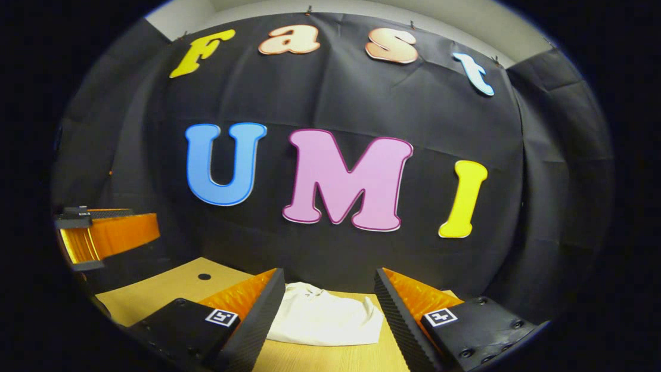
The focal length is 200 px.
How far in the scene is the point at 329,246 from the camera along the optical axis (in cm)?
61.0

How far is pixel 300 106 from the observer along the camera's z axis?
0.57m

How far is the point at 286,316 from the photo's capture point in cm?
41.5

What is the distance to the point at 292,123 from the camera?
57.4 cm

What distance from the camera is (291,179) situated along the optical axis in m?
0.59

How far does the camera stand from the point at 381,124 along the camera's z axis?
564 millimetres

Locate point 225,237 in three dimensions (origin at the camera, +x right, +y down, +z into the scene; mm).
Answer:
(-401, 222, 627)

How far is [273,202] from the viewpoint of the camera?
1.977 ft

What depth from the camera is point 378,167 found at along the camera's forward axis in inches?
22.25

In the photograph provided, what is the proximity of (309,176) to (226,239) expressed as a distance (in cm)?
43.3

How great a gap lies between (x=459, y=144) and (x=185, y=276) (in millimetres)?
1186

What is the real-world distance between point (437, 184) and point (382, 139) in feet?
0.83

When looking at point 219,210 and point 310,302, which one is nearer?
point 310,302

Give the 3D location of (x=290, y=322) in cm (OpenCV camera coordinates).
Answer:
(-10.7, 41.4, 38.1)

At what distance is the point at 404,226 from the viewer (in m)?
0.59

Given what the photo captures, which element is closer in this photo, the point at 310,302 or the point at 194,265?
the point at 310,302

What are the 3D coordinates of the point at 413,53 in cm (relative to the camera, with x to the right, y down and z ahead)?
(35.0, -63.6, 56.4)

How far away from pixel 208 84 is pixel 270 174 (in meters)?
0.49

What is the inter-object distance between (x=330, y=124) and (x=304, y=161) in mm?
155

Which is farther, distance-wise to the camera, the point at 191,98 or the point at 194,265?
the point at 194,265

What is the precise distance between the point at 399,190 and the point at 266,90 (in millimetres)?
593
